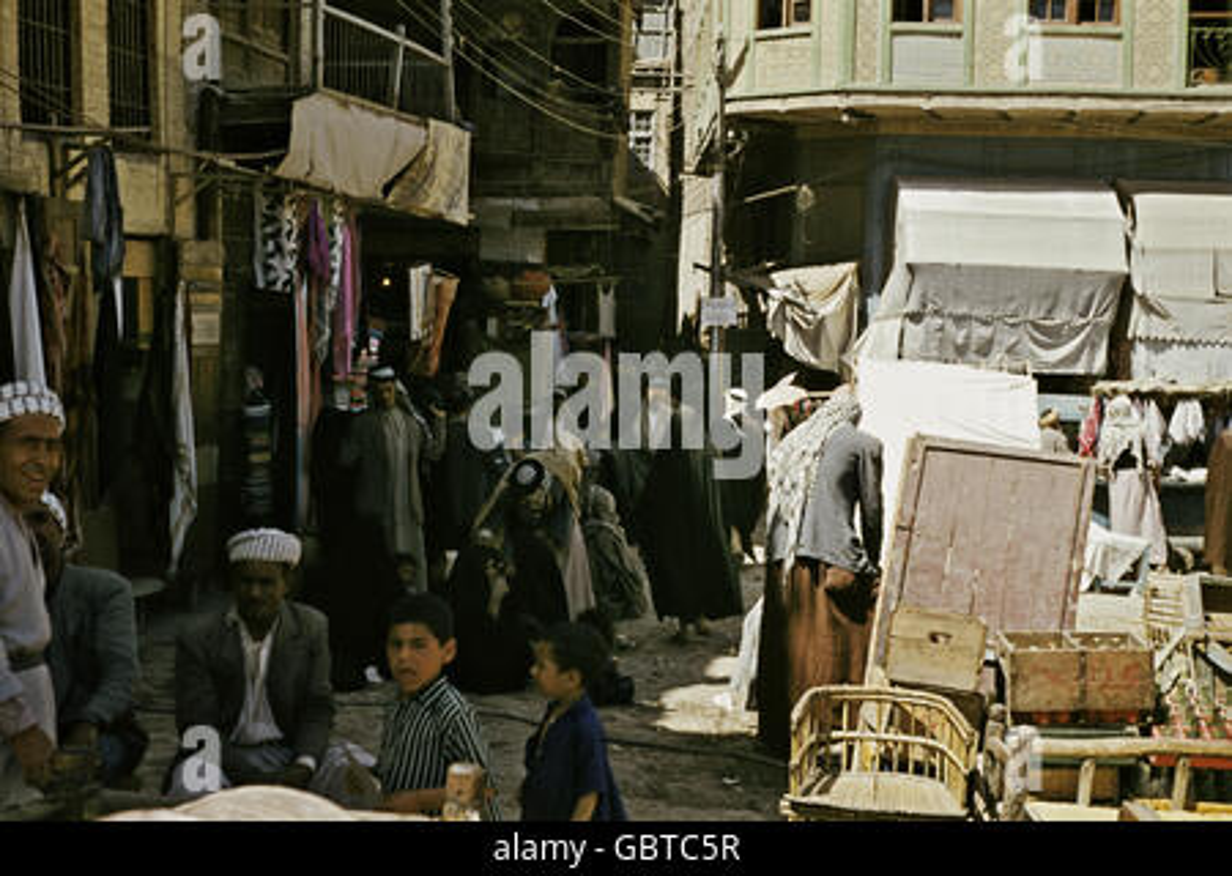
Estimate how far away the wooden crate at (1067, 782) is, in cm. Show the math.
Endpoints: (1041, 782), (1120, 782)
True size ≈ 36.4 cm
Size in the image = 1120 − 1041 = 79 px
Focal length ≈ 1520 px
Depth = focal length × true size ÷ size in the image = 1520 × 36.4 ÷ 79 = 700.4 cm
